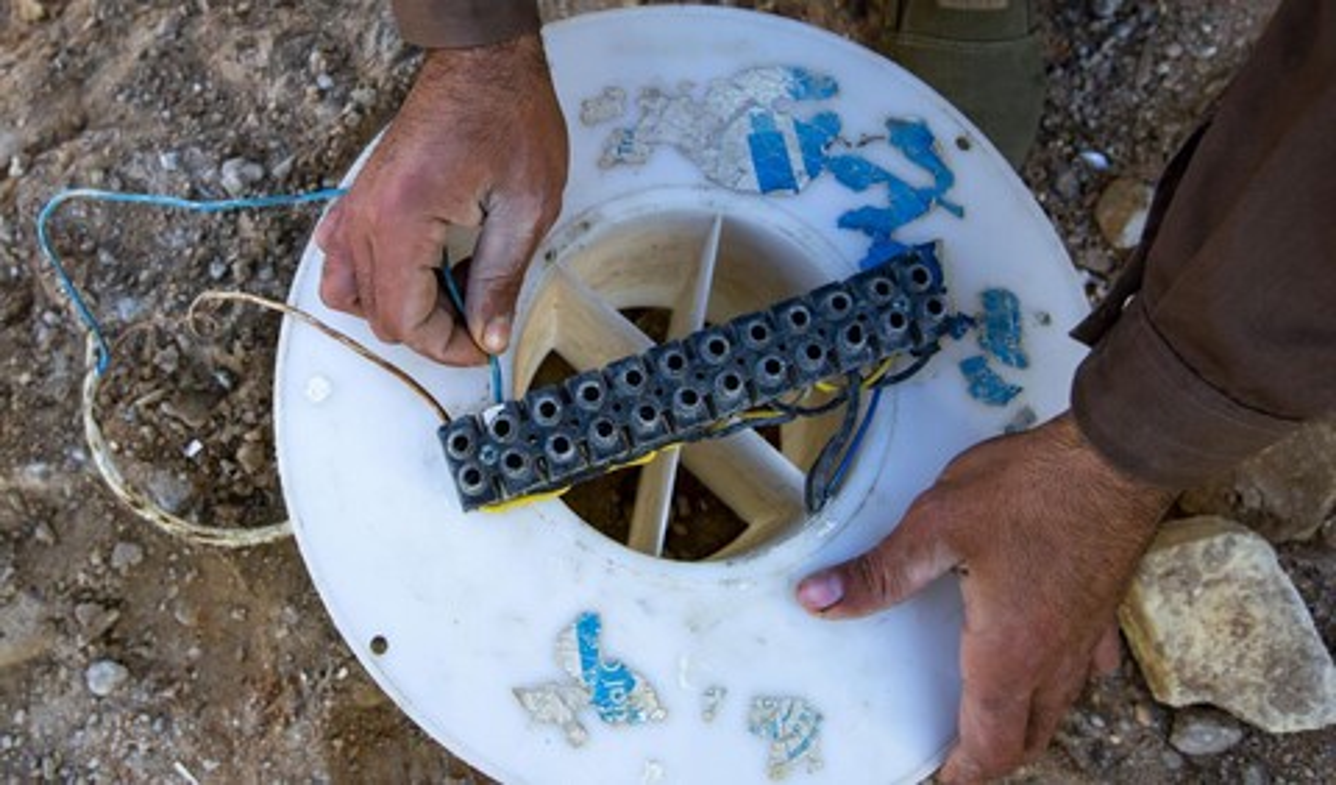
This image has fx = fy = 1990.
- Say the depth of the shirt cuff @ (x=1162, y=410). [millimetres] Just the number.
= 750
